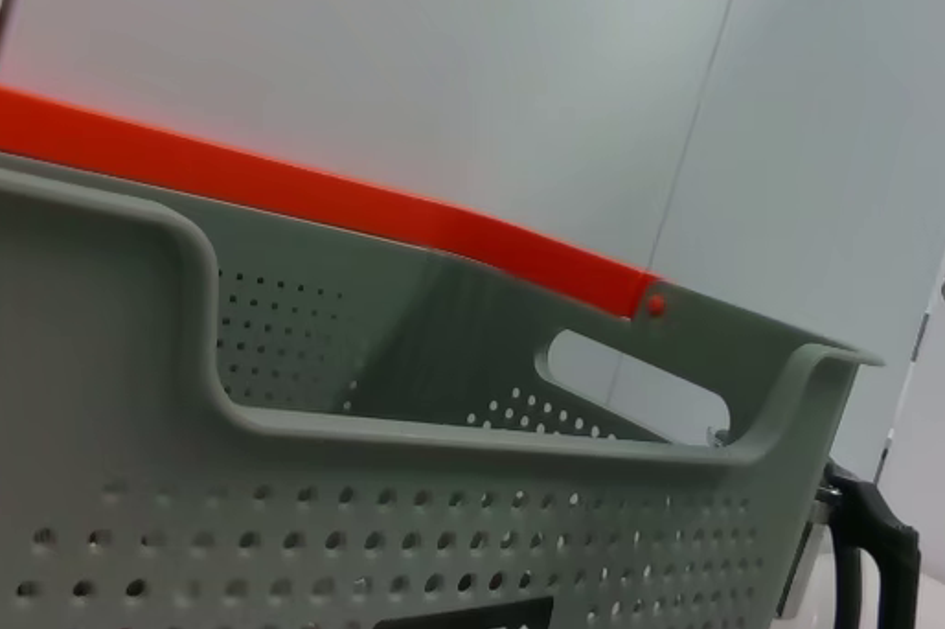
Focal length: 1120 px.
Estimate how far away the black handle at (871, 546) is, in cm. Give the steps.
Physical size ≈ 4.1 cm
Opposite edges: (836, 549), (918, 544)
Size in pixels = √((918 − 836)² + (549 − 544)²) = 82 px
Depth = focal length × physical size ÷ size in pixels = 1120 × 4.1 ÷ 82 = 56.0 cm
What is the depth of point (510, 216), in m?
0.606
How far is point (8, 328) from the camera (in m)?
0.189
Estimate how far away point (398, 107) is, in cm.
54.0
